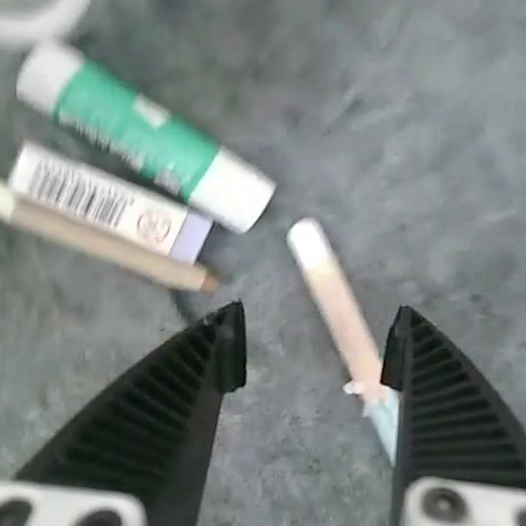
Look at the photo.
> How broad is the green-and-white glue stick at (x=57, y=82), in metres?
About 0.020 m.
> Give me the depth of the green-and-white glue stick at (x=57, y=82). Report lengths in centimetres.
It's about 16.2 cm away.
